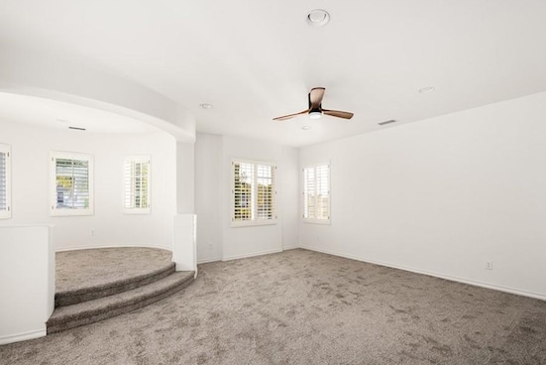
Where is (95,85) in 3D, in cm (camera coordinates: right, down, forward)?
(-198, -108, 309)

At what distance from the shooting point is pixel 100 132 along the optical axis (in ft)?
19.4

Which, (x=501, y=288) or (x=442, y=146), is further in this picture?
(x=442, y=146)

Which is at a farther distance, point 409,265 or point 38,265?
point 409,265

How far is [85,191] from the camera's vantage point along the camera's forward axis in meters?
5.85

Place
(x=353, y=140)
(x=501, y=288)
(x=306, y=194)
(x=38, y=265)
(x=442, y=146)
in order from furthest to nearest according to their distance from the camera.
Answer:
(x=306, y=194), (x=353, y=140), (x=442, y=146), (x=501, y=288), (x=38, y=265)

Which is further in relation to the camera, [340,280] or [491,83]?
[340,280]

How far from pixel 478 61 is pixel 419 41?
0.87m

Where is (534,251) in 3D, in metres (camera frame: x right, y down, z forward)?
(3.61, 0.95, 3.38)

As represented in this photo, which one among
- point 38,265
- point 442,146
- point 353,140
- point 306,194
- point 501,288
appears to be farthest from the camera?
point 306,194

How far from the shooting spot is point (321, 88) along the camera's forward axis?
9.82 ft

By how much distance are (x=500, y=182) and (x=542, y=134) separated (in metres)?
0.78

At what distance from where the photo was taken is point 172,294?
12.5ft

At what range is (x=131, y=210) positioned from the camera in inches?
236

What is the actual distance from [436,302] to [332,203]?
10.8 feet

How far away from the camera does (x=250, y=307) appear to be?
10.8ft

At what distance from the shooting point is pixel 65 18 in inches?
88.8

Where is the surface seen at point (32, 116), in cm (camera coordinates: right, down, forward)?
(-421, -114, 486)

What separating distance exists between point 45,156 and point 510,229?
835 centimetres

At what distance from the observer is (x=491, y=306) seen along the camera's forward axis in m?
3.10

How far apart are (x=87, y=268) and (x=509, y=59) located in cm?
614

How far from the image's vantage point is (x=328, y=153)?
6485 millimetres

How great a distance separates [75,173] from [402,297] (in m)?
6.68
